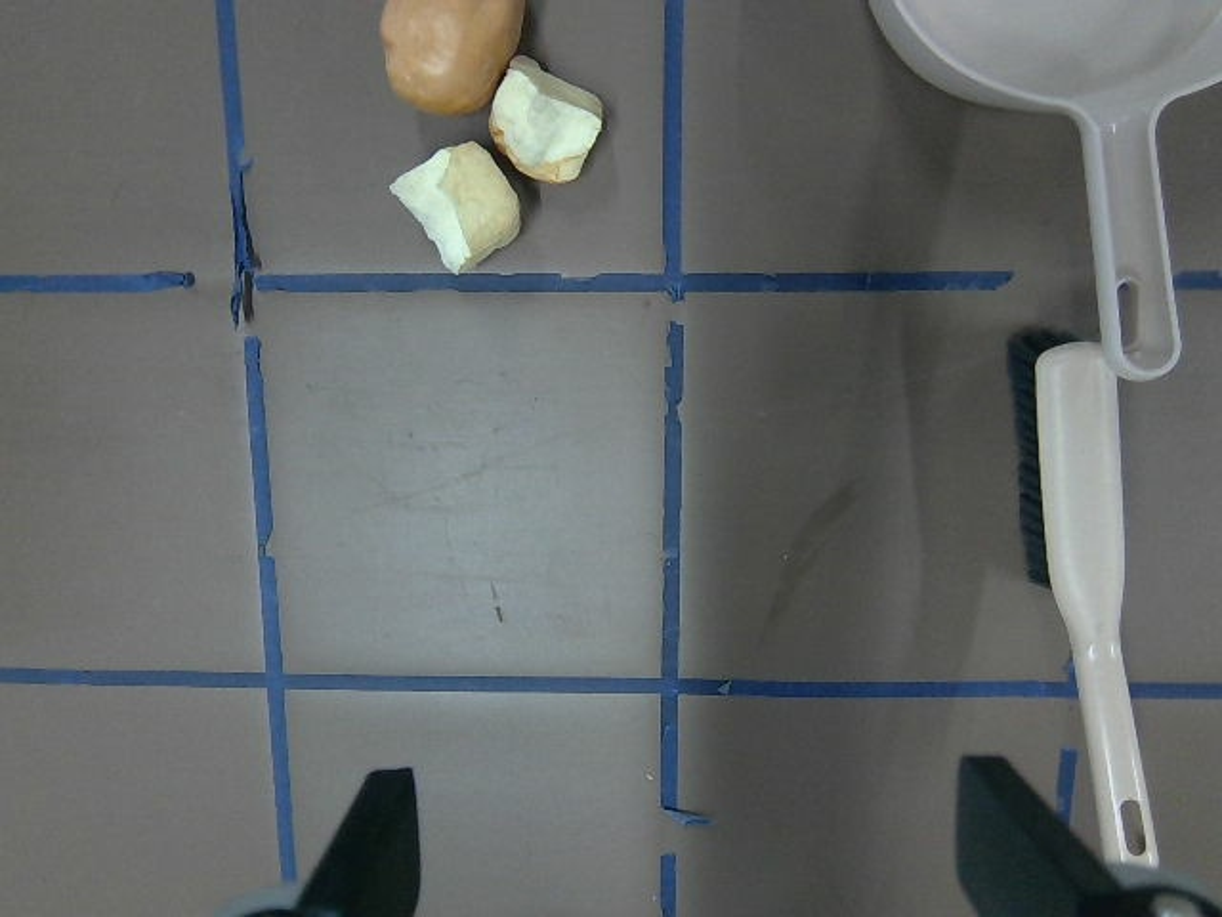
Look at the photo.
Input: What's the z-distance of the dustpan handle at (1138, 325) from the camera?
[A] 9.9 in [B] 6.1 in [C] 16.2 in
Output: C
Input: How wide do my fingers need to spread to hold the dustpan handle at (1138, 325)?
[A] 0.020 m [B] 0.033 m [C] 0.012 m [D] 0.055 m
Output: B
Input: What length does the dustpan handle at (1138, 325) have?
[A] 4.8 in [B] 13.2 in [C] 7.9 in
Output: A
